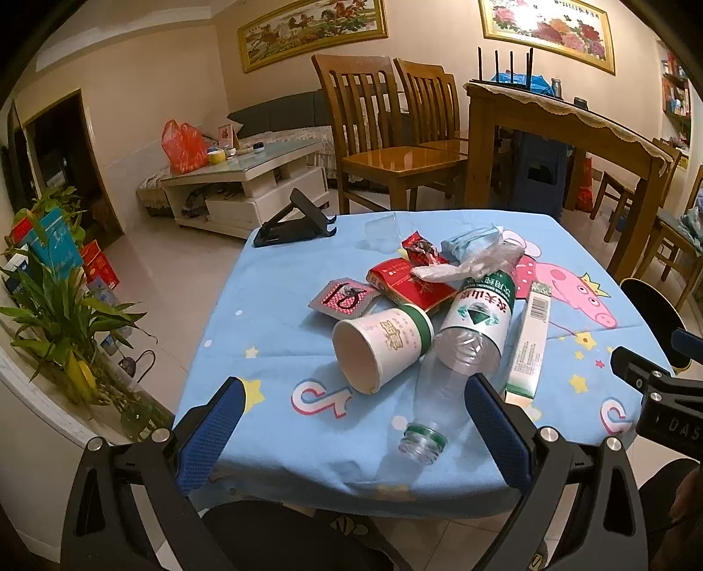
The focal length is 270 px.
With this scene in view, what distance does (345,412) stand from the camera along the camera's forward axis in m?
0.214

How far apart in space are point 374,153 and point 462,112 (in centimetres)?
136.3

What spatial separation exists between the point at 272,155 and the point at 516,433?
142.5 cm

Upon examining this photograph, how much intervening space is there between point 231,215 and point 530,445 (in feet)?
5.011

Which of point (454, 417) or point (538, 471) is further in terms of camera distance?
point (454, 417)

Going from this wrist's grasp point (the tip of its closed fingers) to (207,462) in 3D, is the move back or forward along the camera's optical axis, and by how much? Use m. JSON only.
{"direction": "back", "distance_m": 0.061}

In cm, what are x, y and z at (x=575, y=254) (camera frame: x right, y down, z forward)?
(39.2, -8.7, 34.9)

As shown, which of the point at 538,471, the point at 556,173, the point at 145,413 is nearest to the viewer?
the point at 538,471

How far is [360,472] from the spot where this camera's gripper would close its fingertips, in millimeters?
104

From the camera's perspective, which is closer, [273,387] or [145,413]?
[273,387]

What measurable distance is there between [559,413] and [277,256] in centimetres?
41.4

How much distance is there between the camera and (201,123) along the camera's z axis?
2.358 metres

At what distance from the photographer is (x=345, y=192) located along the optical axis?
1.116 meters

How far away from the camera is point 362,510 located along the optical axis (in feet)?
0.704

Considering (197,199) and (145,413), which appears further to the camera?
(197,199)

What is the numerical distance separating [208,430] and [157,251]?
207.7 cm

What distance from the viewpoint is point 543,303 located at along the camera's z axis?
211 millimetres

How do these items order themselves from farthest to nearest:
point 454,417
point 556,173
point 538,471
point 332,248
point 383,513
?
point 556,173, point 332,248, point 383,513, point 454,417, point 538,471

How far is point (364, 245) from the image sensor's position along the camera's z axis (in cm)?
40.1

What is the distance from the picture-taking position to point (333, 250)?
0.396m

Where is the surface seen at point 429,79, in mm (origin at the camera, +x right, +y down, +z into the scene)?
(420, -1238, 1061)

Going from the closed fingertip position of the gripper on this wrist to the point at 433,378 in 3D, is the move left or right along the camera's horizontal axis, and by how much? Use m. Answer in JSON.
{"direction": "right", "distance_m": 0.058}

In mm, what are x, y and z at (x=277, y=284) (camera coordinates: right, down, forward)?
(-101, -26, 351)

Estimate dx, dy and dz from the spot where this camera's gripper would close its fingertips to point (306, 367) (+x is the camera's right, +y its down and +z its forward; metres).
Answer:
(-0.045, 0.027, 0.120)

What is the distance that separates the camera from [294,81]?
206.4 centimetres

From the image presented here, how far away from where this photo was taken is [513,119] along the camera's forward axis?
0.606 meters

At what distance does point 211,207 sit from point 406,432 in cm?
161.8
